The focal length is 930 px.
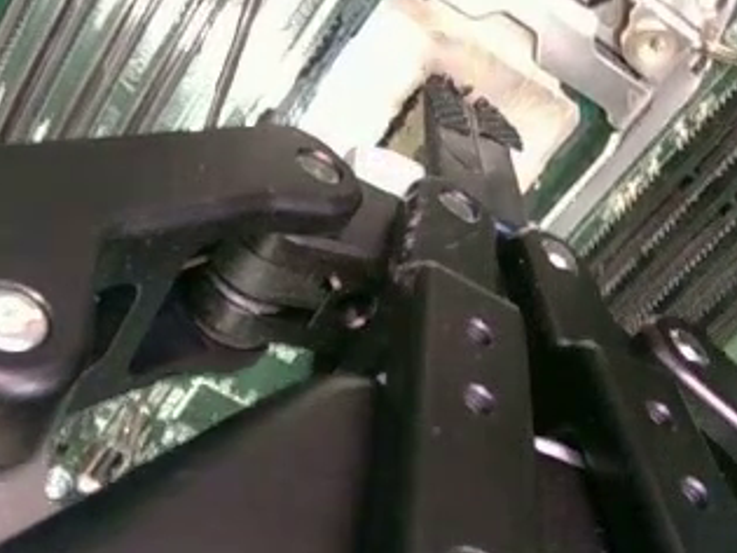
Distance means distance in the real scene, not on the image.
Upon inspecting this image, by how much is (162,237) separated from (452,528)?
0.134ft

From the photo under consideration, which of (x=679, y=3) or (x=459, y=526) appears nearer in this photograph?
(x=459, y=526)

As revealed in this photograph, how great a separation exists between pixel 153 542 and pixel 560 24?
124 mm

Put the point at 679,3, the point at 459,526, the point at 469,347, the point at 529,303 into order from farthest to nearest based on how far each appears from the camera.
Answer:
the point at 679,3
the point at 529,303
the point at 469,347
the point at 459,526

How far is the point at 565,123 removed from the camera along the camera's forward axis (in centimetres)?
16.9

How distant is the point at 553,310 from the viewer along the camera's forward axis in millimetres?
111

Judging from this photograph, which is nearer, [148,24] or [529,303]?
[529,303]

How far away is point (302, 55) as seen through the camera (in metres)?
0.169

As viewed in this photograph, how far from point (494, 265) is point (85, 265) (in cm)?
5.2

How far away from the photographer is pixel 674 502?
0.082 m

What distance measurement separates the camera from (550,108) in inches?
6.59

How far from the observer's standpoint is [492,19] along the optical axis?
16.0 centimetres

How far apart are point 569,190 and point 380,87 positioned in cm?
4.4

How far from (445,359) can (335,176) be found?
0.036 m

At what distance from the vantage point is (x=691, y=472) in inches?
3.48

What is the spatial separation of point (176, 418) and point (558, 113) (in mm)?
116

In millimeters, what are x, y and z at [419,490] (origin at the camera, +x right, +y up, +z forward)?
(4, -16, 70)

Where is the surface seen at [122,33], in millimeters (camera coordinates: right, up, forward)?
(-45, 45, 169)

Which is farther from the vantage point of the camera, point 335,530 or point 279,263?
point 279,263

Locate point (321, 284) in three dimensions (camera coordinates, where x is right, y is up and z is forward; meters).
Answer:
(-0.005, -0.001, 0.111)

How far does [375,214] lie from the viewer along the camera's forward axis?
0.120m

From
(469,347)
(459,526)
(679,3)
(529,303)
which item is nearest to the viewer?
(459,526)

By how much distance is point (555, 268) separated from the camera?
0.124 metres
